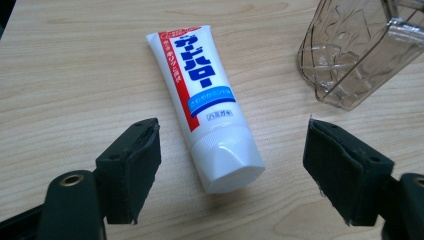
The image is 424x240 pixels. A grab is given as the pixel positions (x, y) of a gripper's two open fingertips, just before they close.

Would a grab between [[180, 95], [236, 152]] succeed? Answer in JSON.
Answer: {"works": false, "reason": "too_narrow"}

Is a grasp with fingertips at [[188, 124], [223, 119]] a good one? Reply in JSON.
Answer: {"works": false, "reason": "too_narrow"}

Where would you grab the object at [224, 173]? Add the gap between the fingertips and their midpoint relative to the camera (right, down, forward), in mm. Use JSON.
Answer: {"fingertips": [[156, 104], [237, 89]], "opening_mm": 64, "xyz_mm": [-11, -18, 168]}

